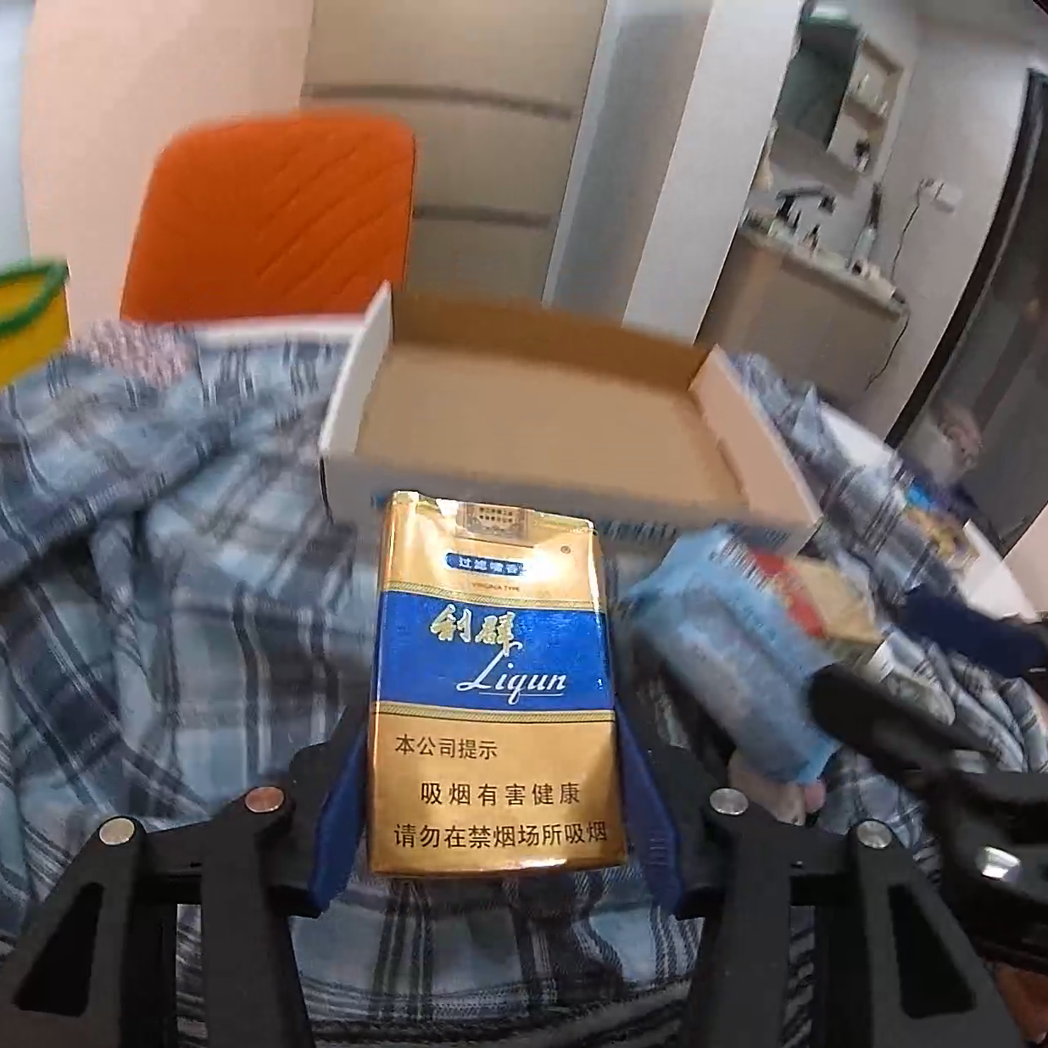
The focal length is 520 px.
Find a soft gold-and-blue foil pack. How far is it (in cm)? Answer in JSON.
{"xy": [494, 775], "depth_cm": 9.7}
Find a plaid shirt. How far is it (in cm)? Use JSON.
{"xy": [90, 599], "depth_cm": 16.2}
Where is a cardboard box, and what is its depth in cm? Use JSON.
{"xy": [504, 404], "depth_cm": 30.4}
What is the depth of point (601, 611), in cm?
12.1
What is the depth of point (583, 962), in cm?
11.6
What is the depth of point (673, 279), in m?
1.079
